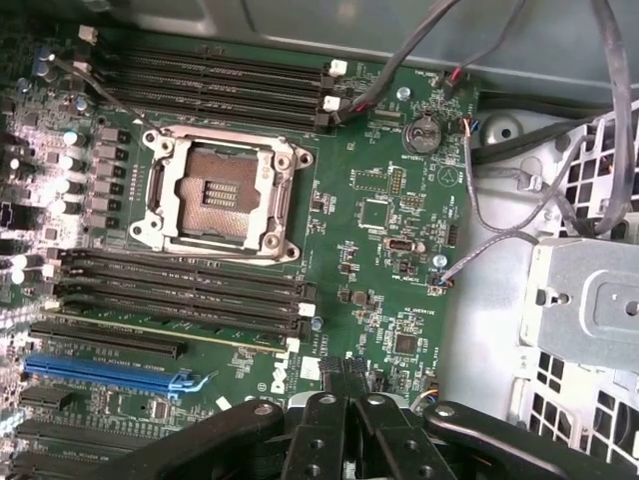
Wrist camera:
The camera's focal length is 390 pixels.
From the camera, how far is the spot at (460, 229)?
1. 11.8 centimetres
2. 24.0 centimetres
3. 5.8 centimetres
2.
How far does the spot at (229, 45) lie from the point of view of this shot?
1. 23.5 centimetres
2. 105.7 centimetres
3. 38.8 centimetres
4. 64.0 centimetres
1.
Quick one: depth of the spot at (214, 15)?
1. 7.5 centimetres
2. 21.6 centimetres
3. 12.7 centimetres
2.
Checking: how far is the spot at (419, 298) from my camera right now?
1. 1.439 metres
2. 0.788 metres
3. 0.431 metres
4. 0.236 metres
4.
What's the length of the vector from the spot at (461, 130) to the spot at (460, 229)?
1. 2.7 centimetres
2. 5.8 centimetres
2.
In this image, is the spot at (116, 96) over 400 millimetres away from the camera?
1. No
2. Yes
1.
